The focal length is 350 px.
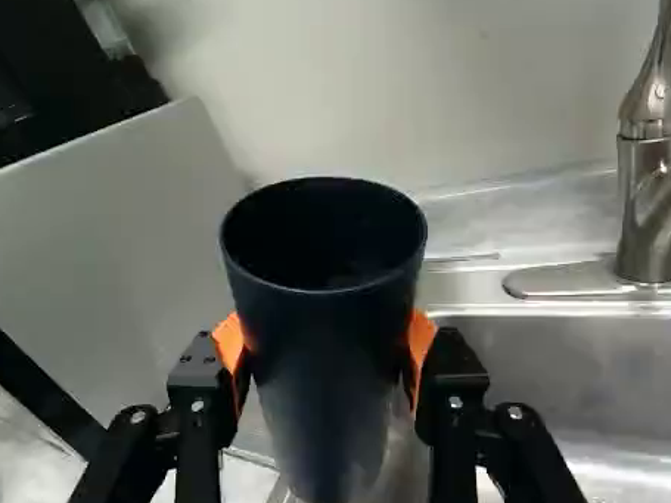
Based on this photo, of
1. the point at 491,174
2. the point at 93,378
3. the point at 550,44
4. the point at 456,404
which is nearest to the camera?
the point at 456,404

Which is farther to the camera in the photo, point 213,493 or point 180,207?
point 180,207

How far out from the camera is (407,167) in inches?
20.01

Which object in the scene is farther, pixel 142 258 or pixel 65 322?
pixel 142 258

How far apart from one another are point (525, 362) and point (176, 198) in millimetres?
465

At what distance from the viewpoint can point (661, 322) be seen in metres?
0.336

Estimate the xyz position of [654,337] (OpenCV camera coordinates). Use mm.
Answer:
(306, 82, 344)

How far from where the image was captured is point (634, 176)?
1.022 ft

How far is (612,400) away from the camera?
1.283 ft

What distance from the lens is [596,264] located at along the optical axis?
1.302 feet

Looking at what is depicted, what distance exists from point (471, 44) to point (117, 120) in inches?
16.53

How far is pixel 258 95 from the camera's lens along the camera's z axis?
526mm

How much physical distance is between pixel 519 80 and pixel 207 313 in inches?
18.88

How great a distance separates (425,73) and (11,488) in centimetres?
71.9

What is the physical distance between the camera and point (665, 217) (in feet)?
0.970

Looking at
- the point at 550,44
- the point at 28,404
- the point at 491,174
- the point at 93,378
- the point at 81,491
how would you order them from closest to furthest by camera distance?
the point at 81,491 < the point at 28,404 < the point at 93,378 < the point at 550,44 < the point at 491,174

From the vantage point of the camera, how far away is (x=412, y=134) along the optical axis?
1.575 feet

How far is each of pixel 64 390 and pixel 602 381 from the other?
545 mm

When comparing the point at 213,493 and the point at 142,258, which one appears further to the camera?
the point at 142,258

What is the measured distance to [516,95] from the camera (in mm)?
411

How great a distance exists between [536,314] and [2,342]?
1.646 ft

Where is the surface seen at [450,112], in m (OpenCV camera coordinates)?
(0.144, -0.175, 0.447)

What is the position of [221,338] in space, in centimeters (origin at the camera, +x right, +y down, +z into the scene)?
(-5.1, 3.9, 15.4)
